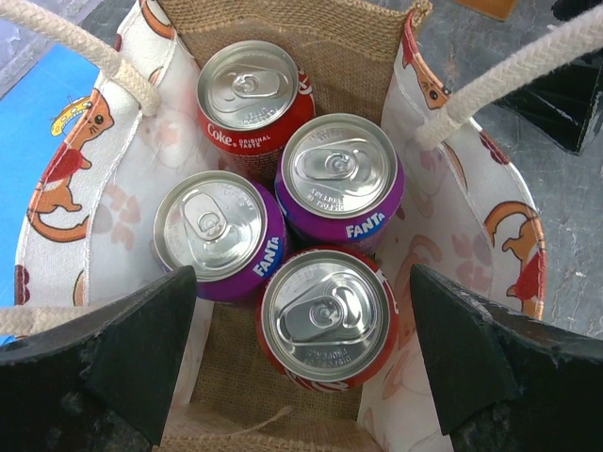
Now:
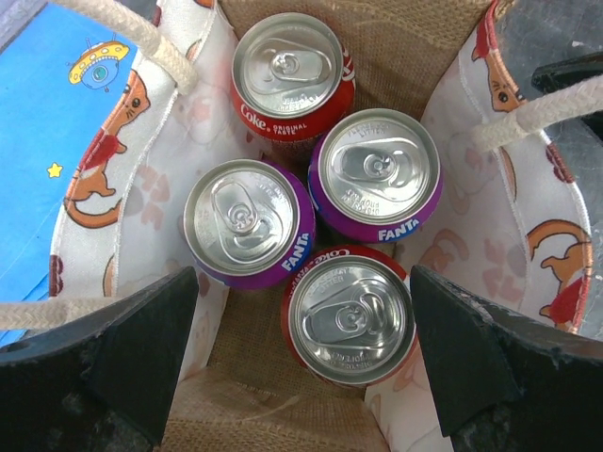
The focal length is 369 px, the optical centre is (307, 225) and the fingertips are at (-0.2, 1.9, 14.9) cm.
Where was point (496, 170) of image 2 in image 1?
[446, 166]
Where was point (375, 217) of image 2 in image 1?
[341, 213]
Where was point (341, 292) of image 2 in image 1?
[313, 288]
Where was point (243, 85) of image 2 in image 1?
[208, 106]
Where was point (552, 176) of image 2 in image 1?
[491, 161]
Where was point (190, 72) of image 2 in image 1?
[152, 92]
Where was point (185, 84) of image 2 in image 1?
[147, 104]
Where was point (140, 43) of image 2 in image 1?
[101, 64]
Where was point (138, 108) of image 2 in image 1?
[102, 125]
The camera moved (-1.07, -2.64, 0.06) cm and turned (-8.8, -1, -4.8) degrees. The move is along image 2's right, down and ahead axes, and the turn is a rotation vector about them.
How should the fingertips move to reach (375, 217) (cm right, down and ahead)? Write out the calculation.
Match in image 1: (341, 213)
Lens distortion: small
With the camera's turn undone = (341, 213) rotated by (8.8, 1, 4.8) degrees = (351, 159)
Shift in y = 159 - 217 = -58 px
Pixels from centre = 159 - 225 = -66 px
Depth = (focal length * move down - pixels from centre * move ahead) / shift = (369 * (-2.64) - (-66) * 0.06) / (-58) = (-974.16 - (-3.96)) / (-58) = -970.2 / (-58) = 16.7 cm
Right of the camera = (x - centre x) * depth / focal length = (375 - 307) * 16.7 / 369 = 3.1 cm
Down from the camera = (y - centre y) * depth / focal length = (217 - 225) * 16.7 / 369 = -0.4 cm
From the fingertips = (right, down, depth) - fingertips = (3.1, -0.4, 16.7) - (-0.2, 1.9, 14.9) = (3.3, -2.3, 1.8) cm
Between the fingers? no
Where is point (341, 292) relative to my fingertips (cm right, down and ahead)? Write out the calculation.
Match in image 1: (313, 288)
Lens distortion: small
With the camera's turn undone = (313, 288) rotated by (8.8, 1, 4.8) degrees = (316, 231)
Shift in y = 231 - 292 = -61 px
Pixels from centre = 231 - 225 = 6 px
Depth = (focal length * move down - pixels from centre * move ahead) / shift = (369 * (-2.64) - 6 * 0.06) / (-61) = (-974.16 - 0.36) / (-61) = -974.52 / (-61) = 16.0 cm
Right of the camera = (x - centre x) * depth / focal length = (341 - 307) * 16.0 / 369 = 1.5 cm
Down from the camera = (y - centre y) * depth / focal length = (292 - 225) * 16.0 / 369 = 2.9 cm
From the fingertips = (right, down, depth) - fingertips = (1.5, 2.9, 16.0) - (-0.2, 1.9, 14.9) = (1.7, 1.0, 1.1) cm
Between the fingers? maybe
